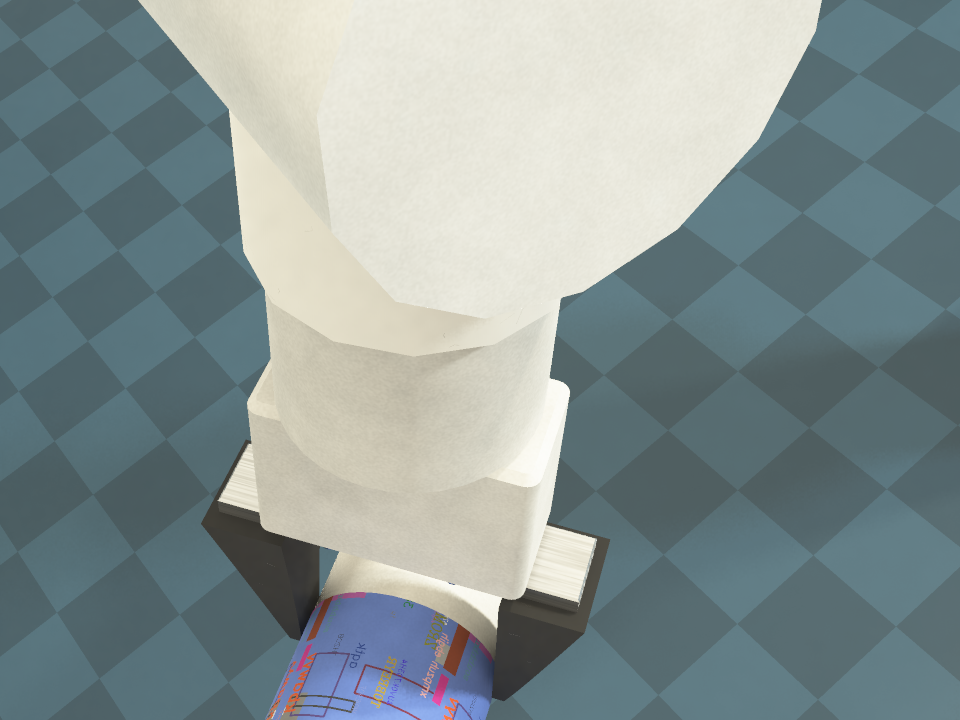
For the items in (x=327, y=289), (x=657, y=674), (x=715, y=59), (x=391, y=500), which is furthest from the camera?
(x=657, y=674)

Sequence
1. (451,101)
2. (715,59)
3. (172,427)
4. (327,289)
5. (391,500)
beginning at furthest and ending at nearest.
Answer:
(172,427)
(391,500)
(327,289)
(715,59)
(451,101)

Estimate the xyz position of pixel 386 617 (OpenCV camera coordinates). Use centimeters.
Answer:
(-2.7, 7.3, 37.9)

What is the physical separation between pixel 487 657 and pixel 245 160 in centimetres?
19.6

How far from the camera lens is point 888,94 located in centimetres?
82.0

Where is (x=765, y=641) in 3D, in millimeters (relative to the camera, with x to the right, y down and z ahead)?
(137, 135, 640)

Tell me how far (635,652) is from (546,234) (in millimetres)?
469

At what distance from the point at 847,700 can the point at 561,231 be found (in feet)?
1.522

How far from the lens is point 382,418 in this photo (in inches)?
10.78

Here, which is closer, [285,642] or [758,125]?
[758,125]

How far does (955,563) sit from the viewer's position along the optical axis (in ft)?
2.104

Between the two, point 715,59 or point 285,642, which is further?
point 285,642

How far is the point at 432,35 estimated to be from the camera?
175 millimetres

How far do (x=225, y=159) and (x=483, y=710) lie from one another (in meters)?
0.606

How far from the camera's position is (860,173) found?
0.789m

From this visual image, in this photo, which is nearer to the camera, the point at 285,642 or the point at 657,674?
the point at 657,674

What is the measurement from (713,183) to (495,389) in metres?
0.068

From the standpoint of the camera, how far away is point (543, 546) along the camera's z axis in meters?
0.351

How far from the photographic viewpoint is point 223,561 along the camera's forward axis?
2.398ft

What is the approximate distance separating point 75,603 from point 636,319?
35.2cm

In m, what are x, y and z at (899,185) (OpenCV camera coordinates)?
(0.245, -0.102, 0.778)

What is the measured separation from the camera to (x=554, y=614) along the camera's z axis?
34.4cm

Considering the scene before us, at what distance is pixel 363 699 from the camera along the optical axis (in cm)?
36.1
